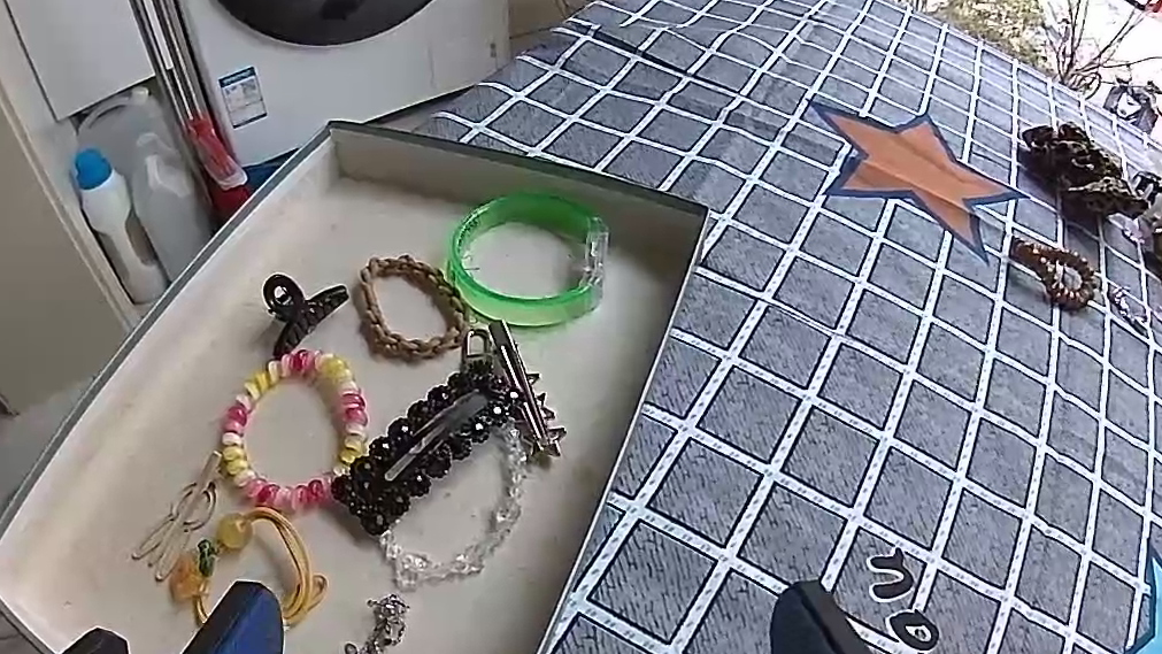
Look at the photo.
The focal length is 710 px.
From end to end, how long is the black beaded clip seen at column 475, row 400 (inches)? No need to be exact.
3
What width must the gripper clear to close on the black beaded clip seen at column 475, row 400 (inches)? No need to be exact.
1
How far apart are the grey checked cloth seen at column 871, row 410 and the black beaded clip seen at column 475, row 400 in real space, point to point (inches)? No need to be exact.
7
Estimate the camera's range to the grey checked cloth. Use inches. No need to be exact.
11
